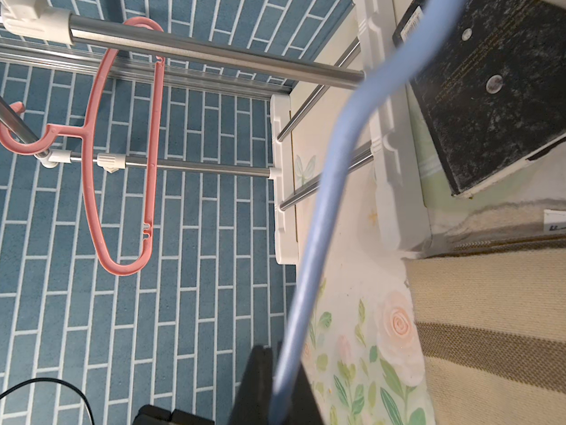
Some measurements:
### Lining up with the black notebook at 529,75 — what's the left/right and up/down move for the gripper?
About 206 mm to the right and 53 mm up.

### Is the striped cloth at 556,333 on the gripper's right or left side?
It's right for the striped cloth at 556,333.

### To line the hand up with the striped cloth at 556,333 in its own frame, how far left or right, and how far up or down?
Aligning the claw with the striped cloth at 556,333 in the gripper frame takes 195 mm to the right and 88 mm down.

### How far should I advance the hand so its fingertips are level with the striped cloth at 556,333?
80 mm.

